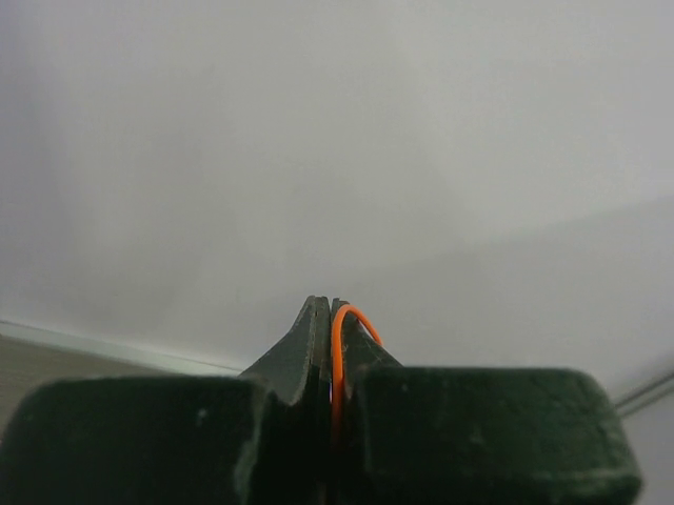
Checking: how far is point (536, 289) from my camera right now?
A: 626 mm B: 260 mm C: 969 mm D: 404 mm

A

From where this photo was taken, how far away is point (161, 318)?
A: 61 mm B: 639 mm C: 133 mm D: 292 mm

B

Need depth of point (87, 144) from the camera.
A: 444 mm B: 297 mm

A

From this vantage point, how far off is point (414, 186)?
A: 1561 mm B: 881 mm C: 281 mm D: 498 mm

D

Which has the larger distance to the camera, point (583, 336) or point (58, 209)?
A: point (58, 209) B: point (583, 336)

B

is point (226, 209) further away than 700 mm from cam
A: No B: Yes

A

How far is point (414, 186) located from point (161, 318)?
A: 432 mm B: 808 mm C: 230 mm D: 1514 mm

A

